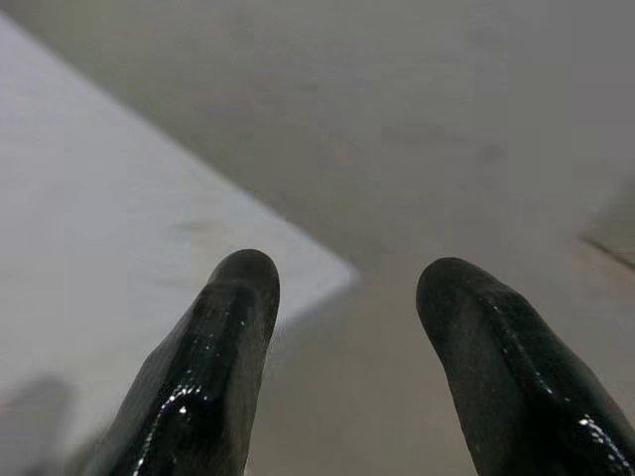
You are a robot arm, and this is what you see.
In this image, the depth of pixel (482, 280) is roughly 9 centimetres.
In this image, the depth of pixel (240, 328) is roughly 7 centimetres.
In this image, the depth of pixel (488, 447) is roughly 7 centimetres.
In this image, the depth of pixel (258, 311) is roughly 8 centimetres.
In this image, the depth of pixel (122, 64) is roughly 91 centimetres.
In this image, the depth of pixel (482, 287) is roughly 8 centimetres.
